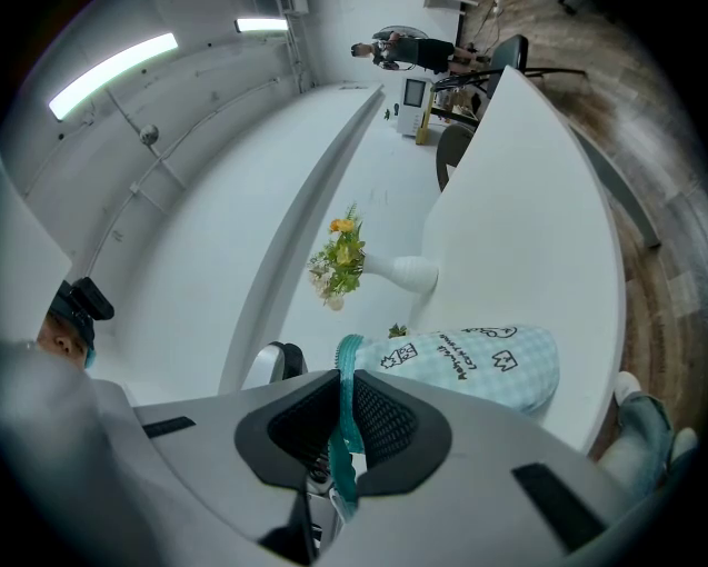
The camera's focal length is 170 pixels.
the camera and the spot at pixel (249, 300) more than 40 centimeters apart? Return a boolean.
true
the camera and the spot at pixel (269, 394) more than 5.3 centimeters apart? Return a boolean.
true
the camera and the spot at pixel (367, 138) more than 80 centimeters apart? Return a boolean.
true
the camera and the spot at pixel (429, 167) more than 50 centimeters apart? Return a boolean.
true
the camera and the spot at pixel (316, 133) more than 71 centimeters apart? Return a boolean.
true
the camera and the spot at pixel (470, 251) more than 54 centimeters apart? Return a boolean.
false
